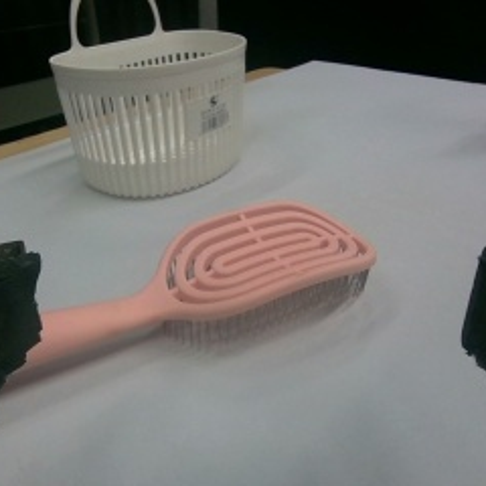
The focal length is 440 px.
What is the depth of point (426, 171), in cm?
37.2
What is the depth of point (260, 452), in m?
0.172
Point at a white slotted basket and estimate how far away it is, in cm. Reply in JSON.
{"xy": [150, 86], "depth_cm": 29.6}
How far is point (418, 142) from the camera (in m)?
0.422
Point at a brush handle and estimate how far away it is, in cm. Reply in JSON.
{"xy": [79, 329], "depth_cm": 20.0}
